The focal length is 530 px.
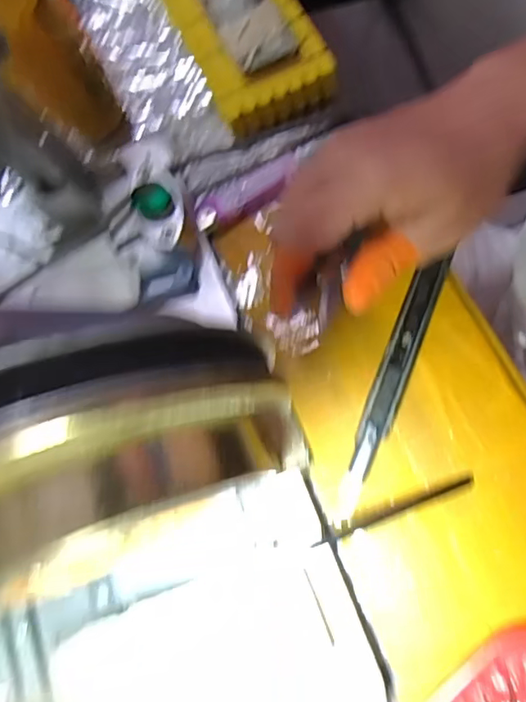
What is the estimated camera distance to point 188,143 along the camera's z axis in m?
0.372

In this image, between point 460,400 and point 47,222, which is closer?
point 460,400

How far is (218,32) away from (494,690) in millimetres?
420

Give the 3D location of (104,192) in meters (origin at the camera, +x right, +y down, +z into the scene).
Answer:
(-0.099, -0.105, 0.351)

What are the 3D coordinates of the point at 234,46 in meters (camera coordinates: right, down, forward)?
(-0.017, -0.209, 0.350)

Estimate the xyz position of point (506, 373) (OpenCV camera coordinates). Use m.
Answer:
(0.138, 0.011, 0.281)

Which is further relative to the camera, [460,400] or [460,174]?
[460,400]

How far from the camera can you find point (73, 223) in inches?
13.05

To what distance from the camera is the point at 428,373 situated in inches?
11.12

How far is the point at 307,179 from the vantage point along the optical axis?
0.817 feet

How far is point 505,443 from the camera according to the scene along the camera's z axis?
27.0 cm

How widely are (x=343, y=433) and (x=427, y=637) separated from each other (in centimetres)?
10.7

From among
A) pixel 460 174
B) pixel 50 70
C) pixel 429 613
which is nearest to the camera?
pixel 460 174

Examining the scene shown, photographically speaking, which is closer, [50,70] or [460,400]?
[460,400]

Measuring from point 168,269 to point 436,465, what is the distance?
0.623ft

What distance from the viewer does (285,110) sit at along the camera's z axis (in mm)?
350

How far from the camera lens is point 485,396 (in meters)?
0.277

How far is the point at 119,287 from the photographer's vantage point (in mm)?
313

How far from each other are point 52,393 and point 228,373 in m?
0.039

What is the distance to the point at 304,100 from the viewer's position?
13.74 inches

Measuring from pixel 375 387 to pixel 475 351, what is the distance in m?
0.061

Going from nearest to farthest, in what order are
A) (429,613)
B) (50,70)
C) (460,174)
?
1. (460,174)
2. (429,613)
3. (50,70)

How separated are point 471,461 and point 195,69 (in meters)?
0.331
